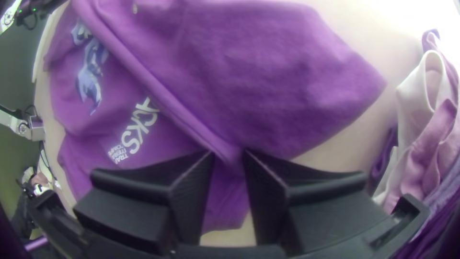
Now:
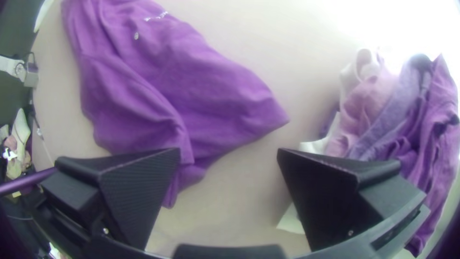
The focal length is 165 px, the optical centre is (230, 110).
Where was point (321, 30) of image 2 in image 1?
[356, 22]
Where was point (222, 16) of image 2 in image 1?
hidden
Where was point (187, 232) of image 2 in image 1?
out of view
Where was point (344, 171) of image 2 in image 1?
on the gripper
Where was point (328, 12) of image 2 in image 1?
out of view
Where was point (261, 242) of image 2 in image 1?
out of view
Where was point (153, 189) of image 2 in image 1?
on the gripper
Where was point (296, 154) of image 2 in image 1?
on the gripper
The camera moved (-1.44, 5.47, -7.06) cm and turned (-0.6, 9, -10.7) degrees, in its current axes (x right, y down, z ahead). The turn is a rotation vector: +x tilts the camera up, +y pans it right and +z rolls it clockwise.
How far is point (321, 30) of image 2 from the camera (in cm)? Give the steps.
In image 1: (356, 22)
Lens distortion: too large to triangulate
Depth by eye ≈ 20.4 cm
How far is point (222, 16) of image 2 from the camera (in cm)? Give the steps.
In image 1: hidden, so can't triangulate
Depth by eye ≈ 21.1 cm
